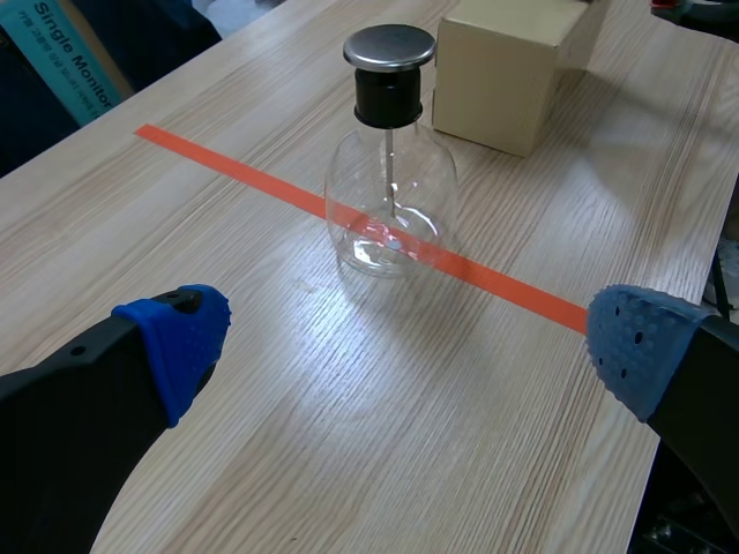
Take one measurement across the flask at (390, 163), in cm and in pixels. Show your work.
Physical size ≈ 15.6 cm
Opposite edges: (390, 24), (390, 276)
Apparent size = 276 − 24 = 252 px
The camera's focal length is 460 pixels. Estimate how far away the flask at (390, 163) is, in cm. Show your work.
Distance = focal length × physical size ÷ apparent size = 460 × 15.6 ÷ 252 = 28.5 cm
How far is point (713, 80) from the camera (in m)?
0.453
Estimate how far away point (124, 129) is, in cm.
47.5
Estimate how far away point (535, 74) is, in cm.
34.8
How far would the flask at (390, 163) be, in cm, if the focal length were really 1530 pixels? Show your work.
Distance = focal length × physical size ÷ apparent size = 1530 × 15.6 ÷ 252 = 94.7 cm
